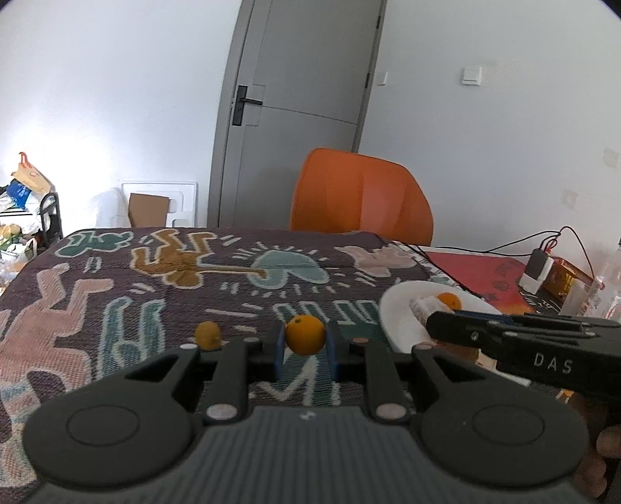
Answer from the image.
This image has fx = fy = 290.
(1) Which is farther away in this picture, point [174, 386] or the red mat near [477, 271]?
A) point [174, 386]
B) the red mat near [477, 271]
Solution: B
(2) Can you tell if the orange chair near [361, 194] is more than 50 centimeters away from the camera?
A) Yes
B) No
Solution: A
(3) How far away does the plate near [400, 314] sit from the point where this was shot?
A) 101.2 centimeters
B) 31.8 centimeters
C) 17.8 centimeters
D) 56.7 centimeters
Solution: B
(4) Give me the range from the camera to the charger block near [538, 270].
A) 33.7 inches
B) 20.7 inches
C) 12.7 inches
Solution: B
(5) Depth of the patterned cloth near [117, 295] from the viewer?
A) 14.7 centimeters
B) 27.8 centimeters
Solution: B
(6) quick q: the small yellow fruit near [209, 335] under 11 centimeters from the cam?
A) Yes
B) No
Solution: B
